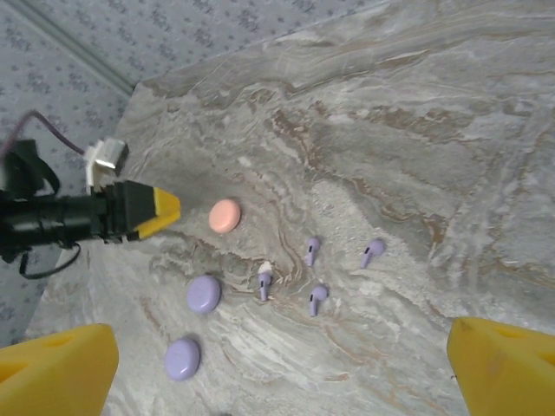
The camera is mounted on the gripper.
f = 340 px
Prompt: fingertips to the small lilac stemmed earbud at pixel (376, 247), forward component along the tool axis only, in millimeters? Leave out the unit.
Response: 228

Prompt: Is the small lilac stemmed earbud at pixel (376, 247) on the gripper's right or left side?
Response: right

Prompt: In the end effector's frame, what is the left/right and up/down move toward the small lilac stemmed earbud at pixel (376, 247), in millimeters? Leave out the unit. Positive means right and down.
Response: 101, 113

